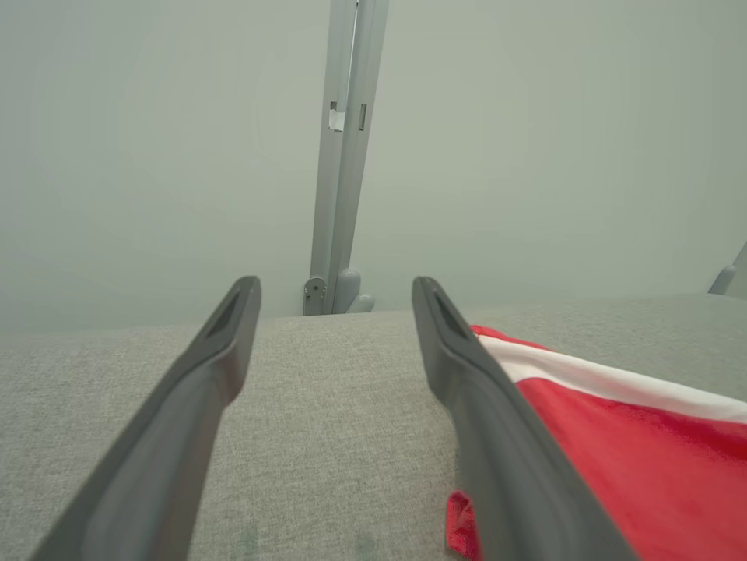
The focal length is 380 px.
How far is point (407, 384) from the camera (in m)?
0.245
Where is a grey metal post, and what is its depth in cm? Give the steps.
Pixel: (345, 156)
Endpoints: (318, 155), (365, 159)
Span in pixels = sqrt((365 - 318)^2 + (159 - 155)^2) = 47 px
Physical span: about 7.0 cm
Distance from the camera = focal length * physical span / span in pixels = 380 * 7.0 / 47 = 56.6 cm
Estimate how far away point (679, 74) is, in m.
0.592
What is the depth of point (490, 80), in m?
0.534
